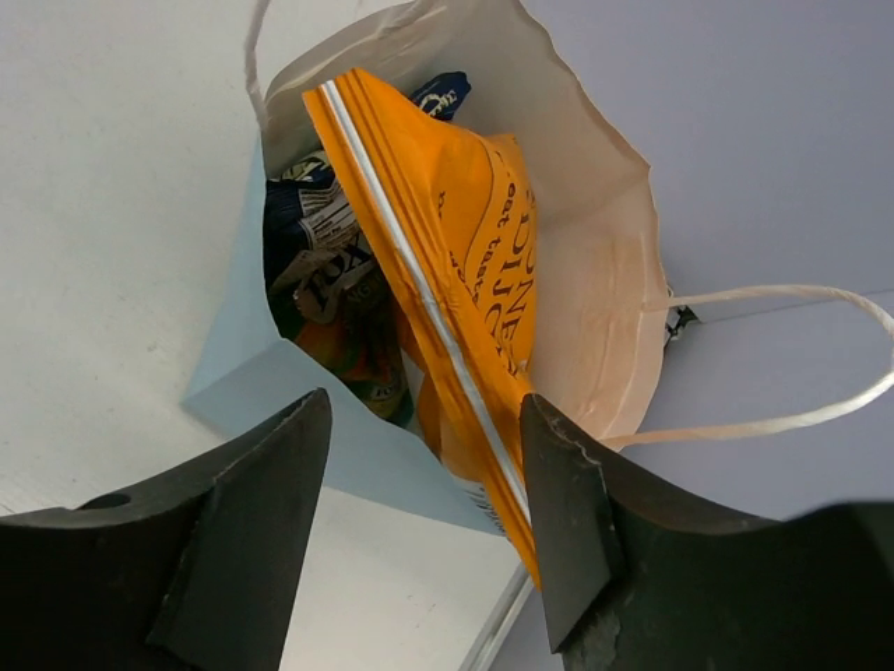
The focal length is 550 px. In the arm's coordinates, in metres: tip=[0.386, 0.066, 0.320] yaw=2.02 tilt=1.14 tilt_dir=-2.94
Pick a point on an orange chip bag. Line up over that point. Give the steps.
Orange chip bag: pixel (453, 266)
Where the gripper would land: (424, 404)
Gap right in the picture: about -0.002 m
Gap up in the picture: about 0.033 m
Picture right, in the arm's axes = (cos(yaw), sin(yaw)) = (cos(2.02), sin(2.02)) = (-0.434, 0.901)
Picture up, in the arm's axes = (-sin(yaw), cos(yaw)) = (-0.901, -0.434)
Move = gap right * picture right + gap up * picture up = -0.002 * (-0.434, 0.901) + 0.033 * (-0.901, -0.434) = (-0.029, -0.016) m
Target = tip + move = (0.386, 0.066) + (-0.029, -0.016) = (0.357, 0.050) m
Length of the move = sqrt((-0.029)^2 + (-0.016)^2) = 0.033 m
Lined up already (within 0.02 m)? 0.033 >= 0.02, so no
